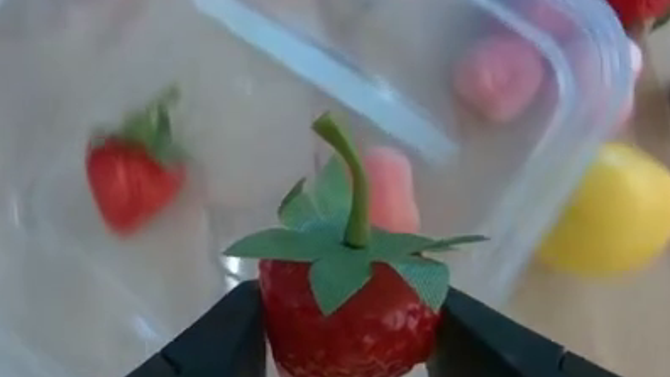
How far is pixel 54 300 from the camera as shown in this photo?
0.193 meters

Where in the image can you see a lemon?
(611, 213)

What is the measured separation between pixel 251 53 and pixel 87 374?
0.434 feet

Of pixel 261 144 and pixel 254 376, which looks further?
pixel 261 144

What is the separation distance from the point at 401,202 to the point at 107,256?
0.109 meters

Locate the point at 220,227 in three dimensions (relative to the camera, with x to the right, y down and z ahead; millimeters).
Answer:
(-42, 14, 199)

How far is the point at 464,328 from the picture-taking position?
8.6cm

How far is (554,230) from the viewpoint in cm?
17.3

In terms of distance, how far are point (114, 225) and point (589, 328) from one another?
0.168 metres

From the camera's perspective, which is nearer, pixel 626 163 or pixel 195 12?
pixel 626 163

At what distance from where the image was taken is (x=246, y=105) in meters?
0.207

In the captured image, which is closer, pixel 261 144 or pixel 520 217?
pixel 520 217

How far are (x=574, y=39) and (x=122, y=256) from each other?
16.0 cm

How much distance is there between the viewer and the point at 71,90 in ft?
0.680

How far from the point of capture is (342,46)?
0.212 metres

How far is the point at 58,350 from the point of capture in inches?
7.49

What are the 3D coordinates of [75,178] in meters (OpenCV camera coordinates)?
(-0.097, -0.004, 0.201)

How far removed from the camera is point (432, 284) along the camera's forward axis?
94 mm

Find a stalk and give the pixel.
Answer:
(357, 208)
